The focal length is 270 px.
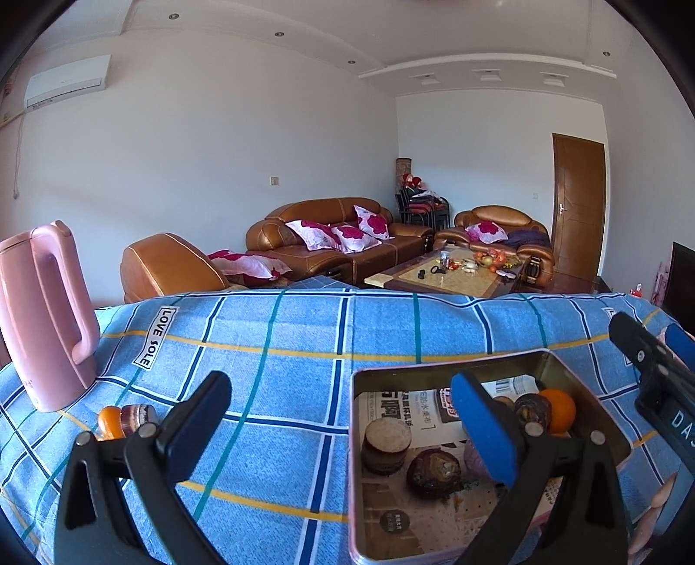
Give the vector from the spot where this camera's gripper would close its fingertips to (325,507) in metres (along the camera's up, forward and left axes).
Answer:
(-0.104, 0.005, 0.009)

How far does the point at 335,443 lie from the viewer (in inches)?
7.46

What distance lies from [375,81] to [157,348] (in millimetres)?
4479

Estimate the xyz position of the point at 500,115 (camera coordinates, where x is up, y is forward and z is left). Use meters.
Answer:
(2.779, 2.786, -2.453)

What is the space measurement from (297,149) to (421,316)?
2.917 metres

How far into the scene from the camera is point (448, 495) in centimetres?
13.2

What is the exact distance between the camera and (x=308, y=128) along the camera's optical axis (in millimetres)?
2629

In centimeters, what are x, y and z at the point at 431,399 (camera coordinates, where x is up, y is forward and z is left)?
(-9.1, 21.6, -8.3)

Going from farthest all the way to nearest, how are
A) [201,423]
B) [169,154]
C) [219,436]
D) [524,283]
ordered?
[524,283] → [169,154] → [219,436] → [201,423]

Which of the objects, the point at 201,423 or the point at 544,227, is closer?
the point at 201,423

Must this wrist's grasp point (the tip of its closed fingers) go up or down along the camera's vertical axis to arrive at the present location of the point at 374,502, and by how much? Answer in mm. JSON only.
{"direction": "down", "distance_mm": 100}

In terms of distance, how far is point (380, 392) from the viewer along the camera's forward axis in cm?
22.0

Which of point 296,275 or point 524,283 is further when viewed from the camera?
point 524,283

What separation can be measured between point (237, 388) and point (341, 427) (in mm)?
110

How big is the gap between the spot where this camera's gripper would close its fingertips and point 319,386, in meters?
0.126

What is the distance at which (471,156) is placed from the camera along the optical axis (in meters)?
3.339

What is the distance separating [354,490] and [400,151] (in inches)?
190.88

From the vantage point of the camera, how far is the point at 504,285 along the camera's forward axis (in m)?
1.385

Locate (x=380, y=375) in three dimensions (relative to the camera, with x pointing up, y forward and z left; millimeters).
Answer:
(-64, 211, -33)

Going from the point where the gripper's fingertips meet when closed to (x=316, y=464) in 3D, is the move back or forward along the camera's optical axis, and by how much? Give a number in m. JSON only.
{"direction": "forward", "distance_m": 0.039}

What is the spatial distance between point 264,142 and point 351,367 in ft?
8.930

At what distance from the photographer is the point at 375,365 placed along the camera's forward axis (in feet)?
0.827

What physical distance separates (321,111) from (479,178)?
8.265 ft

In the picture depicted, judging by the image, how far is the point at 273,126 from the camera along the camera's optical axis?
7.538 feet

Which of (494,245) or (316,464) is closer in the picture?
(316,464)

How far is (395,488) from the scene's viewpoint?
145mm

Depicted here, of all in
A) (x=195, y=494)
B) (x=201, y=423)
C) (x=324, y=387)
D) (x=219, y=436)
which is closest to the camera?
(x=201, y=423)
